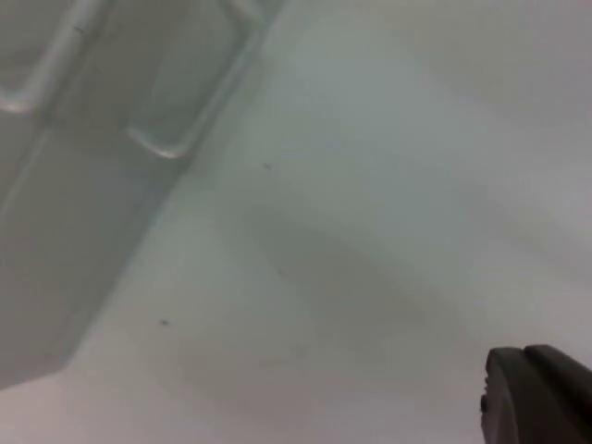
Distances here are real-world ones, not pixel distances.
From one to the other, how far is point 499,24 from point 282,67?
96mm

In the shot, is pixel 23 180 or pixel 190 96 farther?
pixel 190 96

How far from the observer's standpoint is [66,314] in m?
0.271

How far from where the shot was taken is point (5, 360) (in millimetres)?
251

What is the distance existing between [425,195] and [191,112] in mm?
111

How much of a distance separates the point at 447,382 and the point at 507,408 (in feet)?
0.465

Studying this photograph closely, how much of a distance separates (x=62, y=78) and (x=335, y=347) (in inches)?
5.97

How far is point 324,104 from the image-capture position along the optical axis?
0.856ft

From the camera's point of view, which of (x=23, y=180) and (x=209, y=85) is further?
(x=209, y=85)

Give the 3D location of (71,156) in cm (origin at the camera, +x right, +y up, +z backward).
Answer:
(-8.3, 2.7, -20.8)

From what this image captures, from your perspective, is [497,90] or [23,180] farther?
[497,90]

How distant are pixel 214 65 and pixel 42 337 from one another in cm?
14.7

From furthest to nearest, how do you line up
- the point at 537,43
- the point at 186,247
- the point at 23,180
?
the point at 186,247, the point at 537,43, the point at 23,180

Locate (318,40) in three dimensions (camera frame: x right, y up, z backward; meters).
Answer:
(0.009, 0.089, -0.263)

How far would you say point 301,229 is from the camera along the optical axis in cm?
25.9

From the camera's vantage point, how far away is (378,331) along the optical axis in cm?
24.6

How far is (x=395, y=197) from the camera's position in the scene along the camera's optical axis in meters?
0.249

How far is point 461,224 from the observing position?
0.787 feet

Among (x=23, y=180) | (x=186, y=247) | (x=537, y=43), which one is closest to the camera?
(x=23, y=180)

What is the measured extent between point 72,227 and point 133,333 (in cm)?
7.1

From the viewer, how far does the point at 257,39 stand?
26.5 cm

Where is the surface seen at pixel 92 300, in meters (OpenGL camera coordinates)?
(-0.102, -0.033, -0.281)

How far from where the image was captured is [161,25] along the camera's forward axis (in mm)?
205
